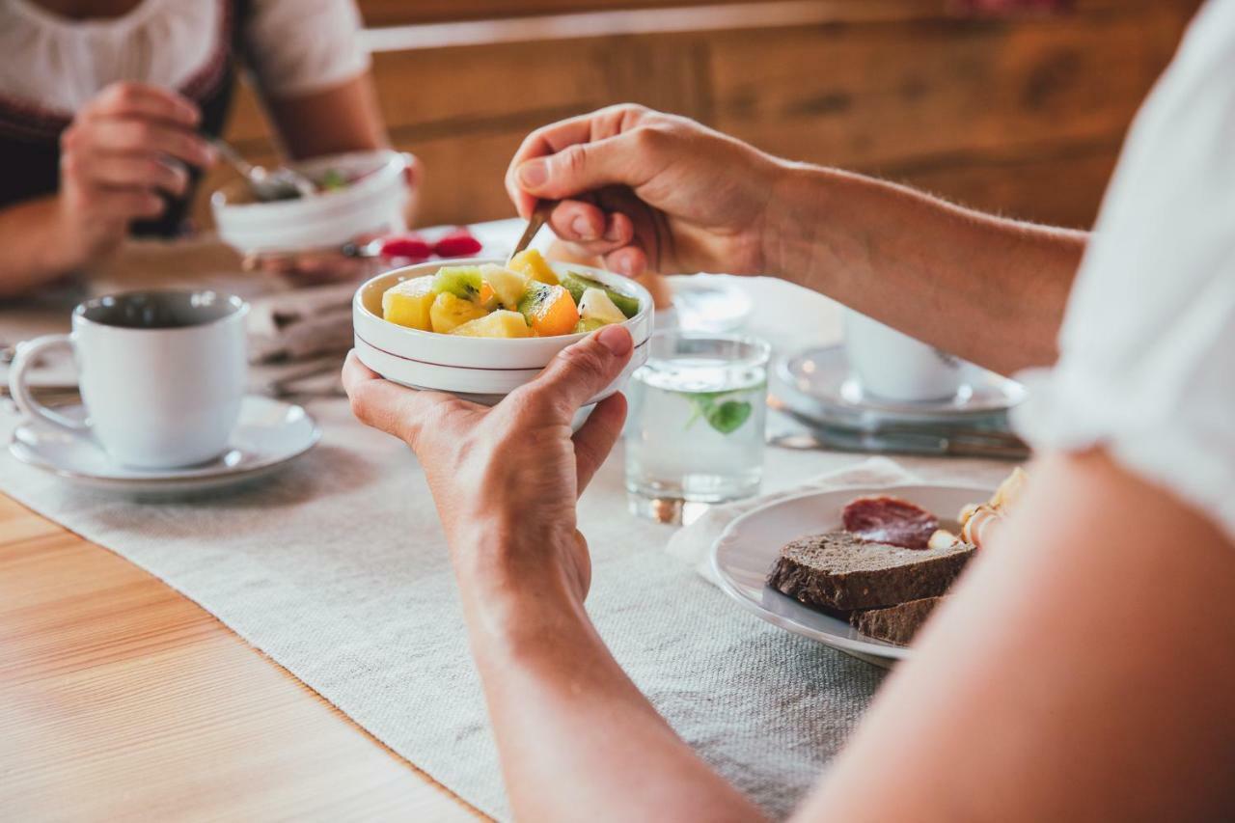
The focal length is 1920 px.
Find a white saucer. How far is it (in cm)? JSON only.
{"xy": [238, 463], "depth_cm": 98.3}
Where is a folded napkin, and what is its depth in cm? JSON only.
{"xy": [727, 514], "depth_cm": 90.9}
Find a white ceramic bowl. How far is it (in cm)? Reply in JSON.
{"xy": [476, 353], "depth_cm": 78.4}
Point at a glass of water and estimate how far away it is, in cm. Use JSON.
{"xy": [697, 423], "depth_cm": 94.3}
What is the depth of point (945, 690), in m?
0.584
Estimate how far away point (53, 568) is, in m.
0.883
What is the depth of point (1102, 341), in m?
0.556
